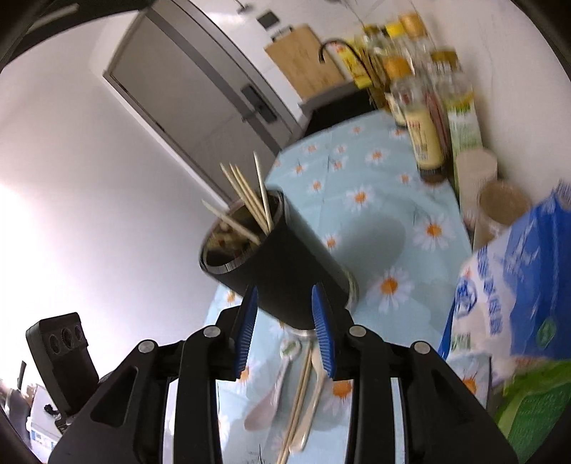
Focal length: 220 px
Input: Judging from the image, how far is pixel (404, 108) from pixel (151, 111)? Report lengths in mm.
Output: approximately 1677 mm
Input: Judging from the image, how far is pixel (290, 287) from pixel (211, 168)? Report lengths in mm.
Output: approximately 1606 mm
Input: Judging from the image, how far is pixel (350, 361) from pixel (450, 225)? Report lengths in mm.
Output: approximately 268 mm
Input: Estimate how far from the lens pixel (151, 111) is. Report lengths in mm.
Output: approximately 1202 mm
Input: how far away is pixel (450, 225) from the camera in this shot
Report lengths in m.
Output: approximately 0.229 m
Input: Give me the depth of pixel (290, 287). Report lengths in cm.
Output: approximately 19.6 cm
